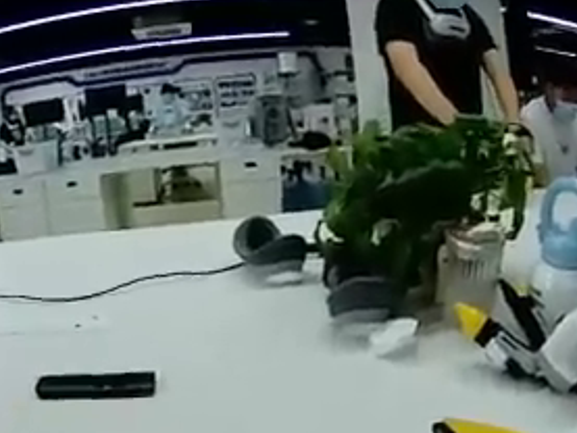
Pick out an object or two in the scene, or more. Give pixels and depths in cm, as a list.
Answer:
- plant (400,194): 59.0 cm

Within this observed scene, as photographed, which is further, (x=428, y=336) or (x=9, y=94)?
(x=9, y=94)

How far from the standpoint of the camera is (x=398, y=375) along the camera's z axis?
0.486 m

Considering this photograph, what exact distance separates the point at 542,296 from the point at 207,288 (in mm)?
549

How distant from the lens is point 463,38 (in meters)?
1.355

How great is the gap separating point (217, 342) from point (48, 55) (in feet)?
17.101

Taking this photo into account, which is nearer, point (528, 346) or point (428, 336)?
point (528, 346)

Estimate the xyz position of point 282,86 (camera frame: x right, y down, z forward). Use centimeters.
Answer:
(-3.2, -144.8, 477.4)

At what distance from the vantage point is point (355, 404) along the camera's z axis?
0.438 m

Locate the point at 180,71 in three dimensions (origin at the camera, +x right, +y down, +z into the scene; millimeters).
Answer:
(-1200, -1695, 4795)

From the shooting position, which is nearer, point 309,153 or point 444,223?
point 444,223

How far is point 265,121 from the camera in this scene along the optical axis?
3.160 meters

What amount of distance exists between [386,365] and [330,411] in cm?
11.0

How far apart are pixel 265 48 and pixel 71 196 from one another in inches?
128.93

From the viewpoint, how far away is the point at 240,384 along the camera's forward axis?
48.1cm

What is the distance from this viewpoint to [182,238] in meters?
1.076

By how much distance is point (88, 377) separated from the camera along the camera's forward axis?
0.463 metres

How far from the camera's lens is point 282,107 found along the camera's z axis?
3.202 meters
